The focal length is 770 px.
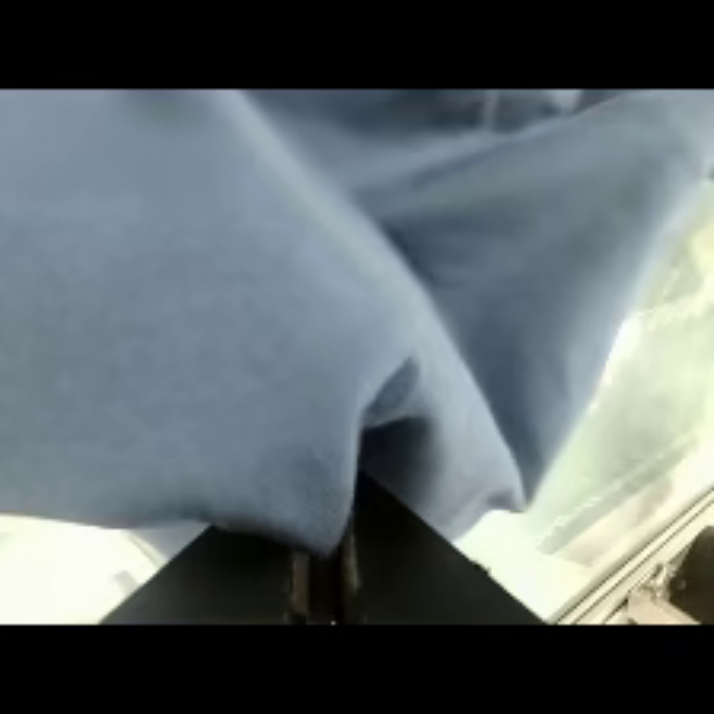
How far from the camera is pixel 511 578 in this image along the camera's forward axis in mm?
399

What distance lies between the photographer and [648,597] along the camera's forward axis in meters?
0.549

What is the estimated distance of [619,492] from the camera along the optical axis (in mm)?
483

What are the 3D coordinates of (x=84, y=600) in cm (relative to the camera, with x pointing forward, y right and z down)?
(21.1, -6.9, 6.4)

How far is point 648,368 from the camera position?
0.469 metres

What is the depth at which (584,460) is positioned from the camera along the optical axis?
43.6 centimetres

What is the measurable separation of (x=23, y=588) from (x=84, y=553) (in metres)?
0.017

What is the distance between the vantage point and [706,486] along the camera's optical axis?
0.602 meters

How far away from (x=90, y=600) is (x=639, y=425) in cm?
37.4

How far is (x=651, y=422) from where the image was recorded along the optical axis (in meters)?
0.495

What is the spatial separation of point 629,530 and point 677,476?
72 mm

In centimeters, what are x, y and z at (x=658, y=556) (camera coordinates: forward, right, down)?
(55.4, 23.5, 13.5)

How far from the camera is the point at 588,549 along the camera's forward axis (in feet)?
1.528

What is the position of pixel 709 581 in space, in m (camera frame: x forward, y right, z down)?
(0.565, 0.277, 0.157)

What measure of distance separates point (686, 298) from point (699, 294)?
19mm

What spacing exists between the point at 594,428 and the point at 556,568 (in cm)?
8.3

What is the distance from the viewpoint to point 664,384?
493 mm
